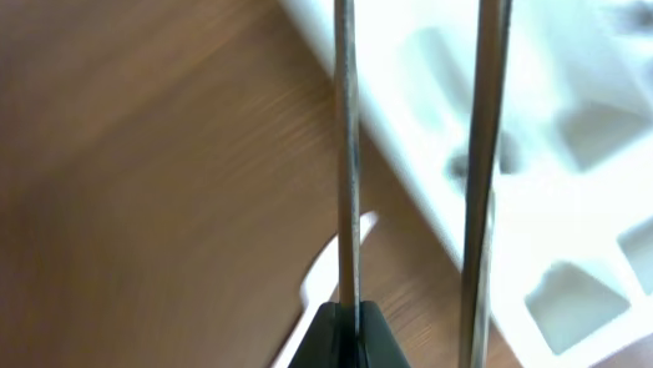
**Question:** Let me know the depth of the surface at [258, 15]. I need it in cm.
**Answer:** Around 31.2 cm.

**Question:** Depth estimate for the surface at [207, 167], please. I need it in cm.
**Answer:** It's about 32.1 cm away.

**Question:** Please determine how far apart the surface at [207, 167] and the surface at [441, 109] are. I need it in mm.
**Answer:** Just about 183 mm.

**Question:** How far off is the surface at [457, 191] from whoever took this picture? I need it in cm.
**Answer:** Somewhere near 29.6 cm.

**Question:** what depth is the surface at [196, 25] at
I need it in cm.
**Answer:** Estimated at 31.3 cm.

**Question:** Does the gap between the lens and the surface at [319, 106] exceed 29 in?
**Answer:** no

